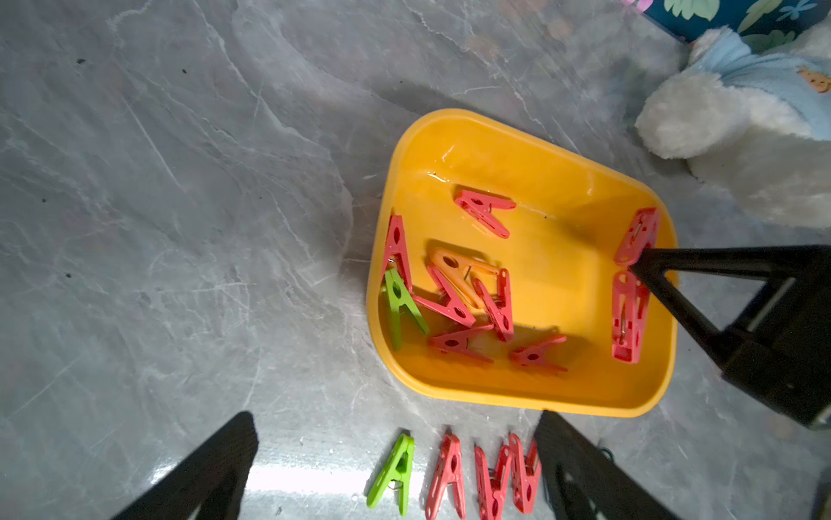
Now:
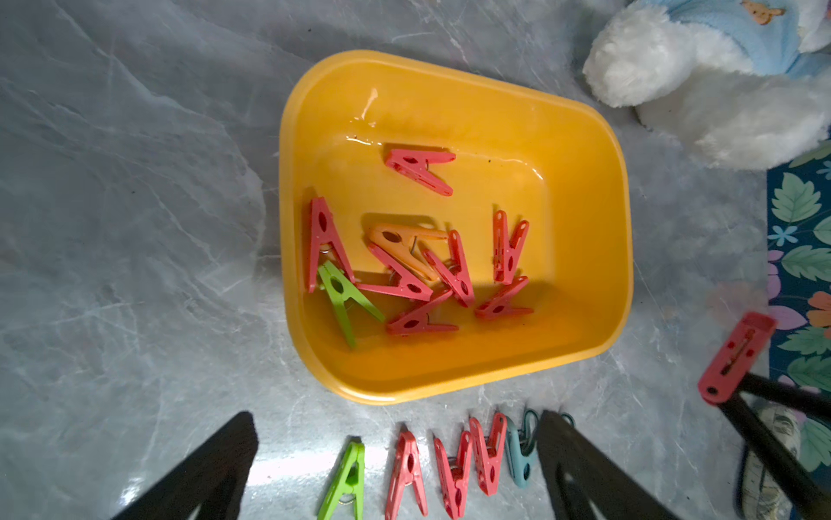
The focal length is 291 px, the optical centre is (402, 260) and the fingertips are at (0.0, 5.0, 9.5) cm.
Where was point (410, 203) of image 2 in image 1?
[470, 237]
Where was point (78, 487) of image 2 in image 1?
[191, 426]
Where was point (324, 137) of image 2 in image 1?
[412, 170]
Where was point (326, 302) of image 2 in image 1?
[386, 302]
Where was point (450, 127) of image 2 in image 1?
[516, 180]
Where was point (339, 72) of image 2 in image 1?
[439, 123]
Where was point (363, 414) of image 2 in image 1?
[414, 410]
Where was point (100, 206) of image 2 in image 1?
[237, 206]
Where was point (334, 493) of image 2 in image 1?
[384, 477]
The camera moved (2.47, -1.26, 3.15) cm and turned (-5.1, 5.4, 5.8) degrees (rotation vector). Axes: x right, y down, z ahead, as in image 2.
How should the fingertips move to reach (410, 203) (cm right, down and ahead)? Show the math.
In image 1: (470, 237)
Lens distortion: small
Without the rotation = (470, 237) rotated by (5.1, -5.4, -5.8) degrees = (438, 206)
Parallax in x = 438 - 410 = 28 px
Pixels from centre = 438 - 402 = 36 px
Depth = (focal length × move right - pixels from centre × move ahead) / parallax = (291 × 2.47 - 36 × 3.15) / 28 = (718.77 - 113.4) / 28 = 605.37 / 28 = 21.6 cm
Right of the camera ≈ 0.6 cm
Down from the camera ≈ -4.0 cm
From the fingertips = (right, down, depth) - fingertips = (0.6, -4.0, 21.6) - (0.0, 5.0, 9.5) = (0.6, -9.0, 12.1) cm
Between the fingers? no
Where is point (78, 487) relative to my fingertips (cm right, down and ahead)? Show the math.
In image 1: (191, 426)
Lens distortion: small
Without the rotation = (191, 426) rotated by (5.1, -5.4, -5.8) degrees = (176, 426)
Parallax in x = 176 - 78 = 98 px
Pixels from centre = 176 - 402 = -226 px
Depth = (focal length × move right - pixels from centre × move ahead) / parallax = (291 × 2.47 - (-226) × 3.15) / 98 = (718.77 - (-711.9)) / 98 = 1430.67 / 98 = 14.6 cm
Right of the camera ≈ -16.4 cm
Down from the camera ≈ 10.7 cm
From the fingertips = (right, down, depth) - fingertips = (-16.4, 10.7, 14.6) - (0.0, 5.0, 9.5) = (-16.4, 5.7, 5.1) cm
Between the fingers? no
